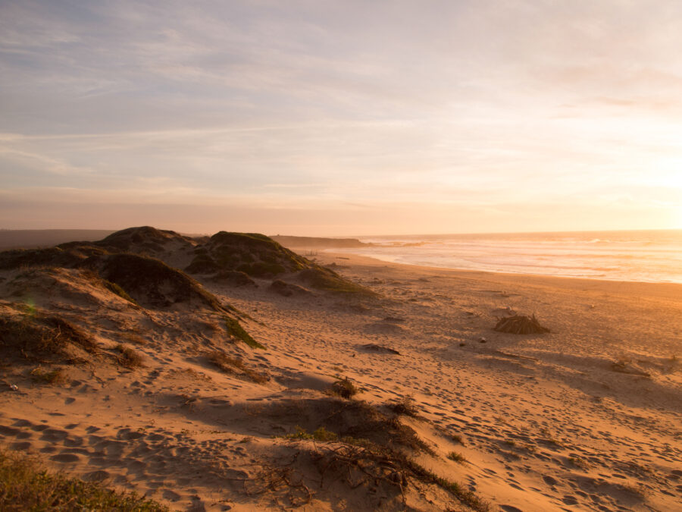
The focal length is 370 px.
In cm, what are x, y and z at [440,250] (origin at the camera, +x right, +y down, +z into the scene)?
(2012, -107, 7538)

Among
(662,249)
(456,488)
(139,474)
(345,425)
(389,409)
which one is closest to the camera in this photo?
(139,474)

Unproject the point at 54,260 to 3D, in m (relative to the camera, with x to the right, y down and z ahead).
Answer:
(-15.36, 0.24, 19.98)

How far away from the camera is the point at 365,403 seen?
683cm

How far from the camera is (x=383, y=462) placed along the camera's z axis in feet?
15.5

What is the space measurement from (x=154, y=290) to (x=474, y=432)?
36.2 feet

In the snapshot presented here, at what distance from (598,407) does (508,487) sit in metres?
5.89

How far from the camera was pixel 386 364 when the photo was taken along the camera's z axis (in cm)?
1188

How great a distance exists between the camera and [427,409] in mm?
8484

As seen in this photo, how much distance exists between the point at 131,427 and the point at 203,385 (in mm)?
2031

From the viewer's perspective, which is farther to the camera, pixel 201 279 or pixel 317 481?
pixel 201 279

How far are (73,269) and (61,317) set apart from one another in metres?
4.48

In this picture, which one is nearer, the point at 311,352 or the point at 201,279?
the point at 311,352

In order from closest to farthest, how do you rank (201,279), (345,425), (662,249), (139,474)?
(139,474) < (345,425) < (201,279) < (662,249)

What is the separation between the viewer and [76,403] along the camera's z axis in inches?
220

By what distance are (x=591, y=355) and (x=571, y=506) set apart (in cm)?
952

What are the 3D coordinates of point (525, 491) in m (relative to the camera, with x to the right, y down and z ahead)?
(2.86, 3.65, 5.79)

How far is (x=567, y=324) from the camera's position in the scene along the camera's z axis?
17.8 m

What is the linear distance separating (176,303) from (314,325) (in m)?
6.20

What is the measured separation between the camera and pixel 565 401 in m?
10.1

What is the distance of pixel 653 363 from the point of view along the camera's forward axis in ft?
41.4

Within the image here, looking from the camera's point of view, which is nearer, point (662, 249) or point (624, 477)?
point (624, 477)

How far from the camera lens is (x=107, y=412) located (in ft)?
18.1
